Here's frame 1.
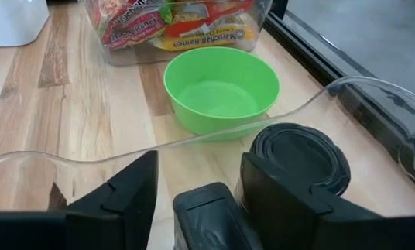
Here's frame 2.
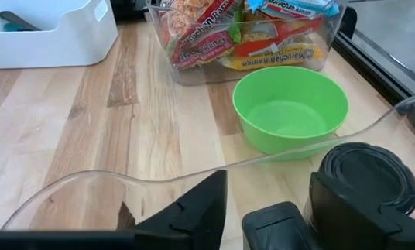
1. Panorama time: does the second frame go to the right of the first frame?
No.
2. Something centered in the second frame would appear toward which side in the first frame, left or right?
Left.
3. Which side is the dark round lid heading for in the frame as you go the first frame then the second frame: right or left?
Right.
